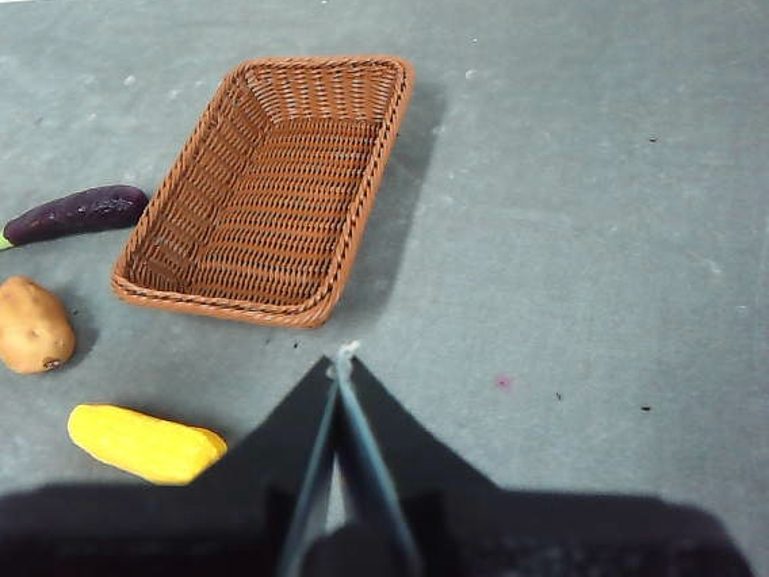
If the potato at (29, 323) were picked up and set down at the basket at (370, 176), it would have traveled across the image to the right.
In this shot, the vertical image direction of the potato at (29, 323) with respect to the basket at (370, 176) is down.
